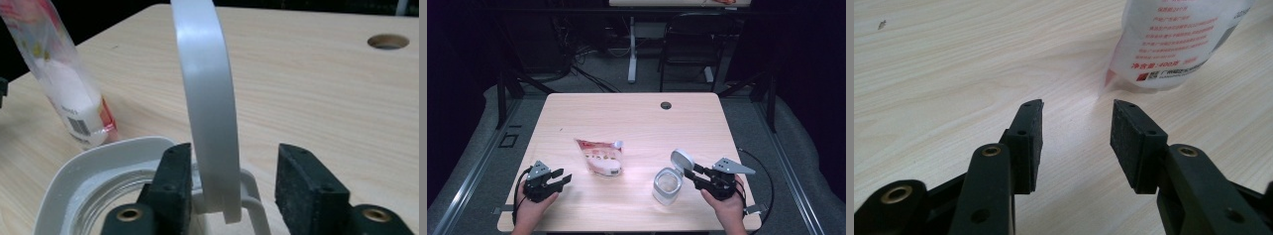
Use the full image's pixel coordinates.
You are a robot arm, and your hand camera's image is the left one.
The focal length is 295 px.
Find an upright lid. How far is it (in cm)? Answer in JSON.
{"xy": [204, 88], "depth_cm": 7.7}
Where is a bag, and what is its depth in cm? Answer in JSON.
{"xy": [57, 73], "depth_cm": 26.6}
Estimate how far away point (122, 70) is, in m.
0.480
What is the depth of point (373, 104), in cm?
30.7
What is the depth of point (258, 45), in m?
0.454
